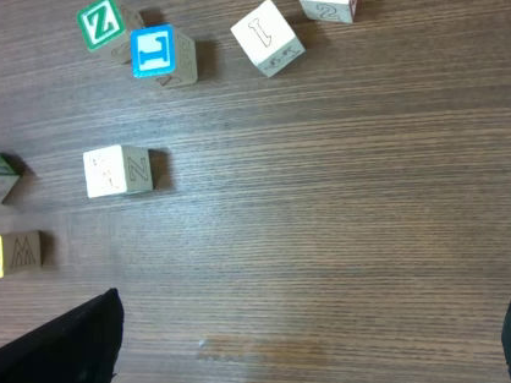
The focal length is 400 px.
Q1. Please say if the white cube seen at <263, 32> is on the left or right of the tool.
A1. left

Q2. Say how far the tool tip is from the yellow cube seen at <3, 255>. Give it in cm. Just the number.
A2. 27.5

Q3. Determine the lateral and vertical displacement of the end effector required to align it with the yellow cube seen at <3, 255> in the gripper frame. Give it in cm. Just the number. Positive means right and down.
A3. (-21.3, 9.3)

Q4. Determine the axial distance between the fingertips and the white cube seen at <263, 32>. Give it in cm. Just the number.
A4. 17.4

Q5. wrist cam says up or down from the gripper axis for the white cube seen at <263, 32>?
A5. up

